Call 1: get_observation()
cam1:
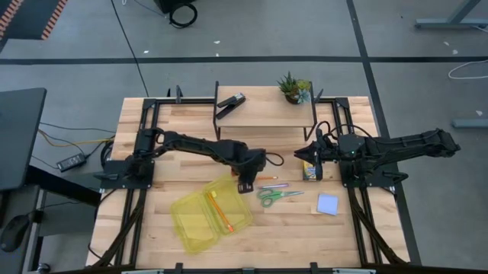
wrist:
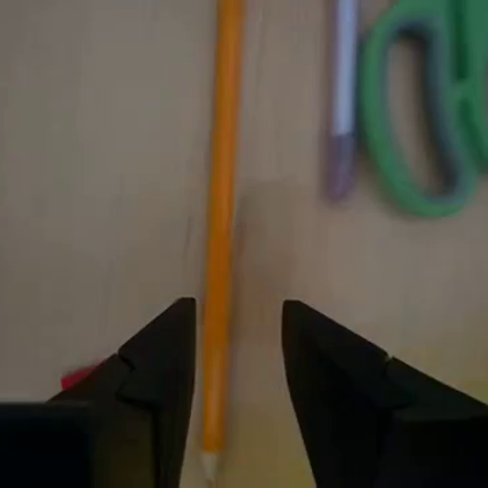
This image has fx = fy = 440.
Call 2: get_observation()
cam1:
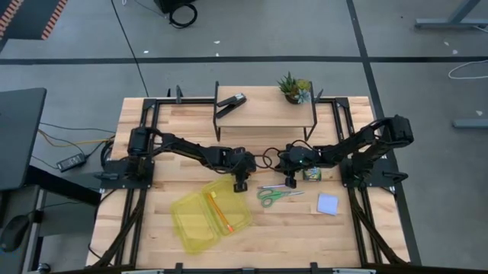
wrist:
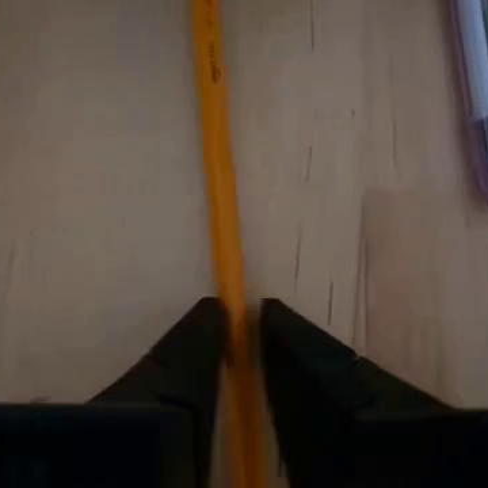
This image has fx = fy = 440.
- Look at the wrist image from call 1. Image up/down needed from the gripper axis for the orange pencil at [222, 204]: up
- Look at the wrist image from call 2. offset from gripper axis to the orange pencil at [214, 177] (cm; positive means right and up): -0.8, 3.4
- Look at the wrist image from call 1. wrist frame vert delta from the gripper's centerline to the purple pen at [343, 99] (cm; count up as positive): 5.2
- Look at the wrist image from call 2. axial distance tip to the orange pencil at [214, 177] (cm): 1.6
